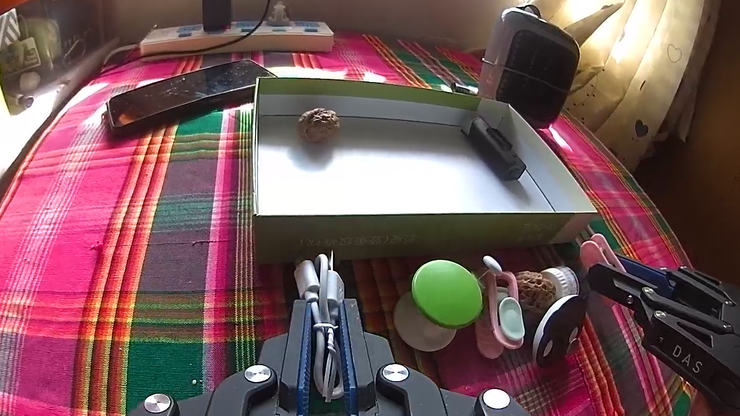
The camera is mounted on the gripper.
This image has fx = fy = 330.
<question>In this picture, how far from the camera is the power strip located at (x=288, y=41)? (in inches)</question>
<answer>14.4</answer>
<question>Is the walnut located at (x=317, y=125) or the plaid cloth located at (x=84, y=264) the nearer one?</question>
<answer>plaid cloth</answer>
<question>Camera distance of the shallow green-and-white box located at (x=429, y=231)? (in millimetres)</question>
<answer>160</answer>
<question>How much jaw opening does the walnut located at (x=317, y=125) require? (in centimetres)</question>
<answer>2.9</answer>
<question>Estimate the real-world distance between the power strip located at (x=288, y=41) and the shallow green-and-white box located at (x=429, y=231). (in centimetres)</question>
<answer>33.0</answer>
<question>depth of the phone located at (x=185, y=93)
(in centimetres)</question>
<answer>25.4</answer>
